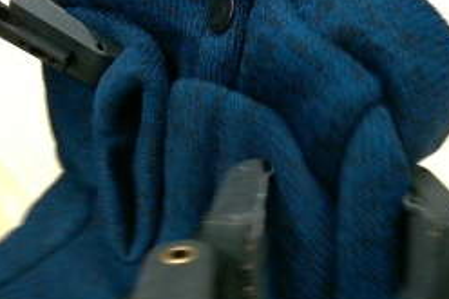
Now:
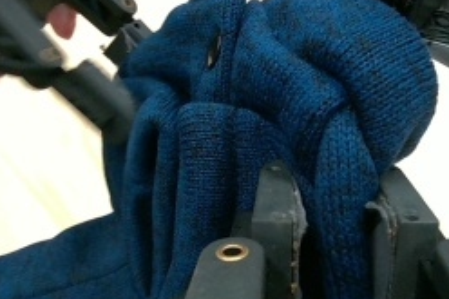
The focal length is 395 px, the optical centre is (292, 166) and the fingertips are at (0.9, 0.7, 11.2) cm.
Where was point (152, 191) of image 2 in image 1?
[136, 150]
